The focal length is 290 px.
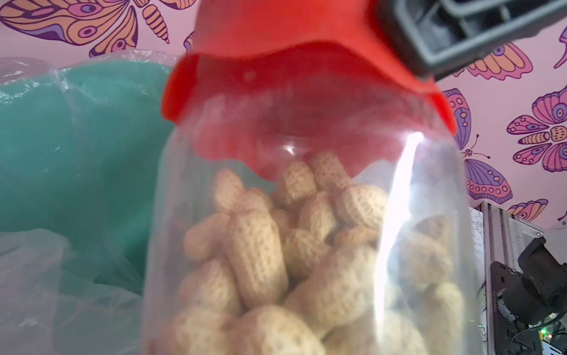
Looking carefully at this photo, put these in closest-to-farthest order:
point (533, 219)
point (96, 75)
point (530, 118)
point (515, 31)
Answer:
1. point (515, 31)
2. point (96, 75)
3. point (530, 118)
4. point (533, 219)

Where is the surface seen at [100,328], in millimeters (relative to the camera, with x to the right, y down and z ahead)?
(-67, 53, 114)

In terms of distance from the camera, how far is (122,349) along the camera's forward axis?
0.11 metres

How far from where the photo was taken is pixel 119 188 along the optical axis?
0.33m

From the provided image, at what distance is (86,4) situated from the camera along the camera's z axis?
0.49 m

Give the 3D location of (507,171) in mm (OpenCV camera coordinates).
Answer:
(524, -12, 637)

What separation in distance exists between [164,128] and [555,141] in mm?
736

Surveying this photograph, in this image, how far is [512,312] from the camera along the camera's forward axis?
43.6 centimetres

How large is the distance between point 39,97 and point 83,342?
20.3 cm

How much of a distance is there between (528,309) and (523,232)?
11.31 inches

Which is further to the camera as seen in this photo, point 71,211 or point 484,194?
point 484,194

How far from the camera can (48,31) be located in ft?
1.53

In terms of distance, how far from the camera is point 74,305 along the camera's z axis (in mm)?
116

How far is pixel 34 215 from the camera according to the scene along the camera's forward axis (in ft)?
0.85

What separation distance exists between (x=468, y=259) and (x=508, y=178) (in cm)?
76.1

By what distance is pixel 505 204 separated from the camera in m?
0.67

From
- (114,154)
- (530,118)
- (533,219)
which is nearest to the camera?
(114,154)

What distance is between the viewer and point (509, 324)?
1.421 feet

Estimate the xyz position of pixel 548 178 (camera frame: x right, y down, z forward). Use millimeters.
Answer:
(598, 3, 606)

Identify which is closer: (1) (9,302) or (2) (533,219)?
(1) (9,302)

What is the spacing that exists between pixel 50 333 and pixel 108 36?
0.54m

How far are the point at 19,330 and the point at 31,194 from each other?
18.7cm

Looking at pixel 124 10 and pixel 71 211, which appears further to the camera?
pixel 124 10
